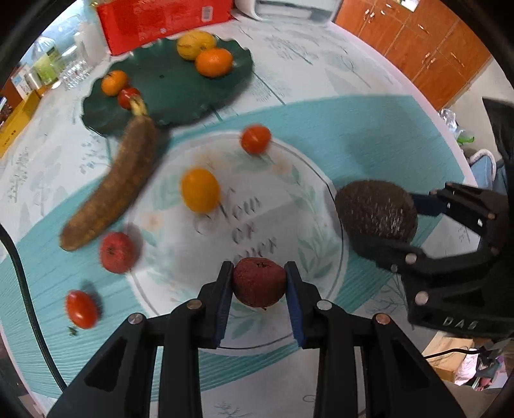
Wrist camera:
If the brown banana were knocked straight sideways toward the closer of the photo's left and right edges, which edge would it head for, right or left?
=> Left.
If the small dark red fruit at (258, 286) is dragged toward the brown banana, which side of the small dark red fruit at (258, 286) leads, left or right?
=> Left.
Would the lens need a longer focus distance for the tomato at (255, 138) than for the small dark red fruit at (258, 286)?
=> Yes.
If a waterline drawn on the image rose steadily from its bottom edge, which of the small dark red fruit at (258, 286) or the orange-yellow fruit at (199, 190) would it reach first?
=> The small dark red fruit.
